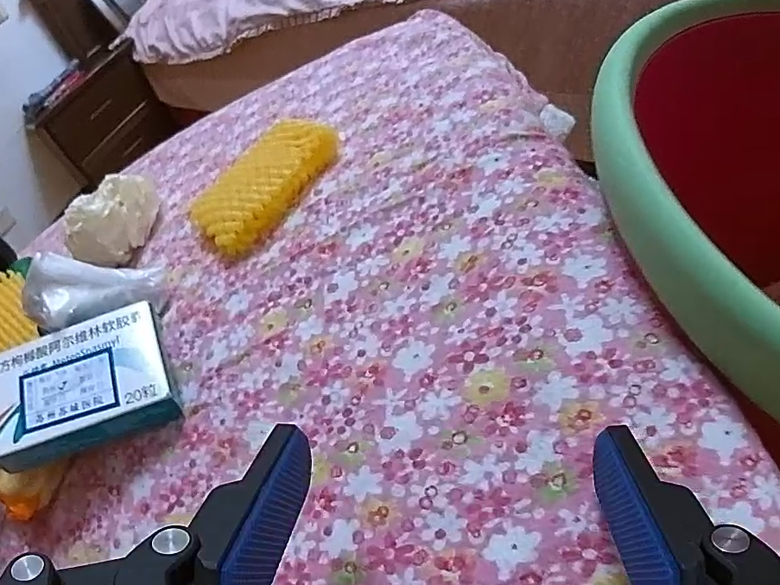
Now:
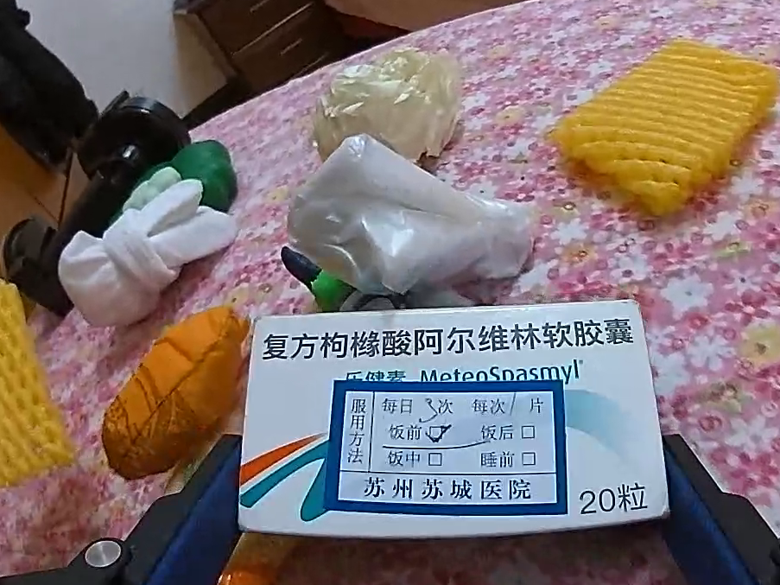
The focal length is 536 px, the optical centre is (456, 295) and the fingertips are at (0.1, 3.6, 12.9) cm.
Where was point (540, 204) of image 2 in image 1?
[182, 265]
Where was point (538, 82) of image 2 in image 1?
[212, 174]
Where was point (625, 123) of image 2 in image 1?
[218, 199]
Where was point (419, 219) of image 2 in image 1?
[75, 289]
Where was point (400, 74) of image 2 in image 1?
[108, 196]
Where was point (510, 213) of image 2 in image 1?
[149, 275]
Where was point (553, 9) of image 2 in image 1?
[244, 106]
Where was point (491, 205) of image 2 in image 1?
[141, 272]
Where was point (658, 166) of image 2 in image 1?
[228, 224]
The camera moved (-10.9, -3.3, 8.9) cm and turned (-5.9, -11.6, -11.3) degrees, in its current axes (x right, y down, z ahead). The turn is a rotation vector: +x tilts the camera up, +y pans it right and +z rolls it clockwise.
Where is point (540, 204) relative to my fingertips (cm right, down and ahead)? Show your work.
Match in image 1: (182, 265)
Lens distortion: too large to triangulate
Depth ~ 18.0 cm
Right of the camera = (x - centre x) * depth / focal length = (540 - 456) * 18.0 / 536 = 2.8 cm
Down from the camera = (y - centre y) * depth / focal length = (204 - 295) * 18.0 / 536 = -3.1 cm
From the fingertips = (right, down, depth) - fingertips = (2.8, -3.1, 18.0) - (0.1, 3.6, 12.9) = (2.7, -6.7, 5.1) cm
If I closed now, would that point be between the fingertips? no
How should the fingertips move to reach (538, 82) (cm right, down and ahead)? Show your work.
Match in image 1: (212, 174)
Lens distortion: too large to triangulate
Depth ~ 23.4 cm
Right of the camera ~ 3.8 cm
Down from the camera ~ -9.9 cm
From the fingertips = (right, down, depth) - fingertips = (3.8, -9.9, 23.4) - (0.1, 3.6, 12.9) = (3.7, -13.5, 10.5) cm
If I closed now, would that point be between the fingertips? no
